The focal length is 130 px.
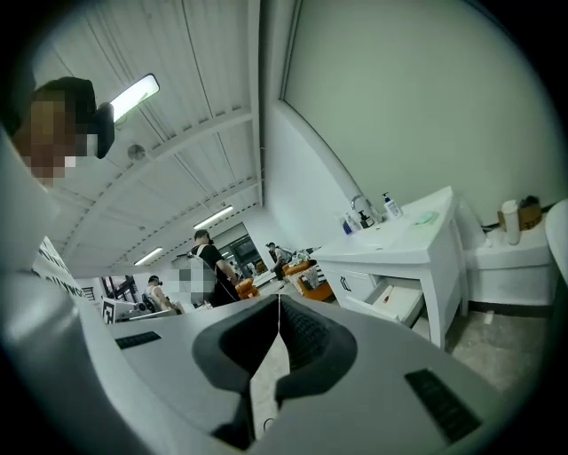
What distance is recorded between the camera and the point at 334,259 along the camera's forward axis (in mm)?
796

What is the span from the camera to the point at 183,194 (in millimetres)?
2418

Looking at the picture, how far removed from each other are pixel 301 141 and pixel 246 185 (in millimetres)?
2314

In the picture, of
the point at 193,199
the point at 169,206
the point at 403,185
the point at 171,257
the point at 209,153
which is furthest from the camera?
the point at 171,257

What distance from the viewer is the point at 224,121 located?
139.3cm

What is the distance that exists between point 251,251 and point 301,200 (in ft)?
9.468

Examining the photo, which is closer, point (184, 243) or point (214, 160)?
point (214, 160)

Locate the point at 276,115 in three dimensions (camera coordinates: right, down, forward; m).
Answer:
(-0.068, -1.388, 1.377)

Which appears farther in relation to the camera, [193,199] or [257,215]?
[257,215]

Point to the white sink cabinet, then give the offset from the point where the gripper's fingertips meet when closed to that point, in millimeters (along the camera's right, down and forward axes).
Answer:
(400, 239), offset (467, -12, 318)

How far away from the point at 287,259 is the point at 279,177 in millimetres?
2158

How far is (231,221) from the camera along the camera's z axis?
14.440 ft

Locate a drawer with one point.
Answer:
(394, 302)

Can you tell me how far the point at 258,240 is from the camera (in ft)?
14.201

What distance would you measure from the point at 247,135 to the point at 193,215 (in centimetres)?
235.8

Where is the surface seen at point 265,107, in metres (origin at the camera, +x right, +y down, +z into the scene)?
(-0.219, -1.634, 1.461)

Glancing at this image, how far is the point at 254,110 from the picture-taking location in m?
1.427

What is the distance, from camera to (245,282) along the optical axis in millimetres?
2320

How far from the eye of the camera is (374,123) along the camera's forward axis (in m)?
0.684
